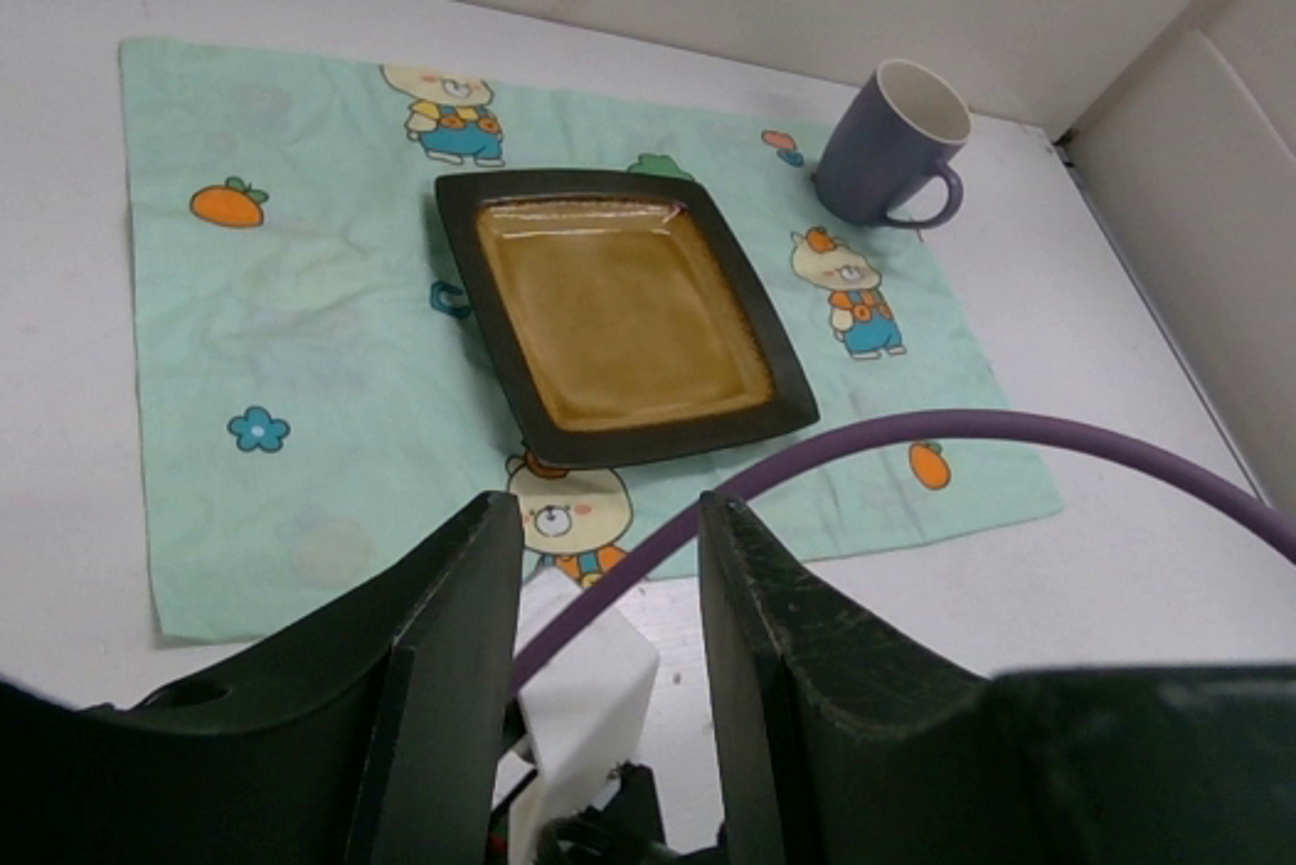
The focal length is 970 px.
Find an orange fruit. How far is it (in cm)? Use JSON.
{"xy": [232, 205], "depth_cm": 50.7}
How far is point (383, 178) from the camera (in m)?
0.559
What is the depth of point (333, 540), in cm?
43.5
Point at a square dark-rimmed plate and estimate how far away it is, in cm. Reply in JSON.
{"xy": [631, 333], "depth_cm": 57.0}
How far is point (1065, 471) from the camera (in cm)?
68.6
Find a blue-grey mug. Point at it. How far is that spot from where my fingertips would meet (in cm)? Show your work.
Where the fingertips would meet: pixel (604, 508), depth: about 14.9 cm
Blue-grey mug: pixel (900, 131), depth: about 65.5 cm
Forward = object depth - fingertip depth = 65.5 - 14.9 = 50.6 cm
Right of the fingertips: about 18.2 cm
Down from the fingertips: about -20.1 cm
Distance = sqrt(forward^2 + right^2 + down^2) = sqrt(50.6^2 + 18.2^2 + (-20.1)^2) = 57.4 cm
